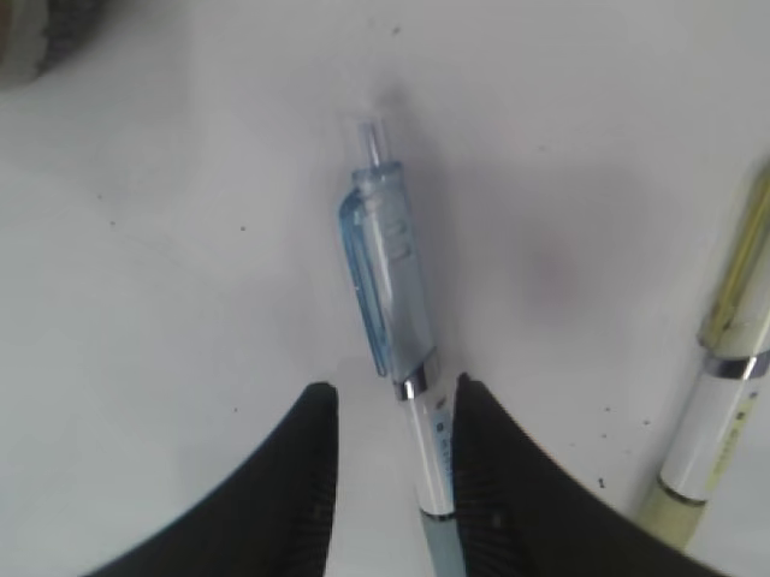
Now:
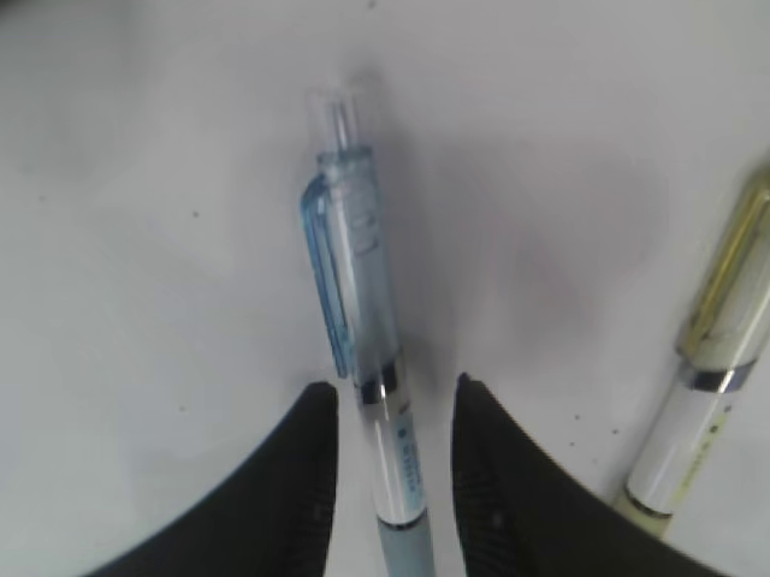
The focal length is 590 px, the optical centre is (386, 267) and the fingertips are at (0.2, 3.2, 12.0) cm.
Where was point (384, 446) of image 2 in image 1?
[423, 440]
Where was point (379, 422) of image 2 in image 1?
[418, 417]
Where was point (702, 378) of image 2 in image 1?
[726, 366]
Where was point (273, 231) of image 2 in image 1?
[315, 242]
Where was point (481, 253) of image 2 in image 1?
[506, 256]
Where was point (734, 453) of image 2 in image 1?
[765, 441]
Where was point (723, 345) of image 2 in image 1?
[745, 333]
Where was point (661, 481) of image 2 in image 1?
[692, 469]
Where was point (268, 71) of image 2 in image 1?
[307, 99]
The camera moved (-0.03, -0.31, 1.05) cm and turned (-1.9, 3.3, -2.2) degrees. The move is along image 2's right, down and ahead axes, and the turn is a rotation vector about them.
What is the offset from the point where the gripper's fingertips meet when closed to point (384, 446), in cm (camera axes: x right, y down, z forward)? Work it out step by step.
In image 1: (423, 440)
Lens distortion: small
Corrected for the turn = (423, 440) rotated by (1.9, -3.3, 2.2) degrees = (383, 419)
Disparity in y = 419 − 446 = -27 px
Pixels from centre = 419 − 267 = 152 px
Depth = (focal length × move down − pixels from centre × move ahead) ÷ disparity = (590 × (-0.31) − 152 × 1.05) ÷ (-27) = (-182.9 − 159.6) ÷ (-27) = -342.5 ÷ (-27) = 12.7 cm
Right of the camera = (x − centre x) × depth ÷ focal length = (384 − 386) × 12.7 ÷ 590 = 0.0 cm
Down from the camera = (y − centre y) × depth ÷ focal length = (446 − 267) × 12.7 ÷ 590 = 3.9 cm
Offset = (right, down, depth) − fingertips = (0.0, 3.9, 12.7) − (0.2, 3.2, 12.0) = (-0.2, 0.7, 0.7) cm
Would the fingertips close on that exact spot? yes
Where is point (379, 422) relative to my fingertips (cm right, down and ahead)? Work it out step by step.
In image 1: (418, 417)
Lens distortion: small
Corrected for the turn = (418, 417) rotated by (1.9, -3.3, 2.2) degrees = (379, 397)
Disparity in y = 397 − 422 = -25 px
Pixels from centre = 397 − 267 = 130 px
Depth = (focal length × move down − pixels from centre × move ahead) ÷ disparity = (590 × (-0.31) − 130 × 1.05) ÷ (-25) = (-182.9 − 136.5) ÷ (-25) = -319.4 ÷ (-25) = 12.8 cm
Right of the camera = (x − centre x) × depth ÷ focal length = (379 − 386) × 12.8 ÷ 590 = -0.2 cm
Down from the camera = (y − centre y) × depth ÷ focal length = (422 − 267) × 12.8 ÷ 590 = 3.4 cm
Offset = (right, down, depth) − fingertips = (-0.2, 3.4, 12.8) − (0.2, 3.2, 12.0) = (-0.4, 0.2, 0.8) cm
Would the fingertips close on that exact spot? maybe
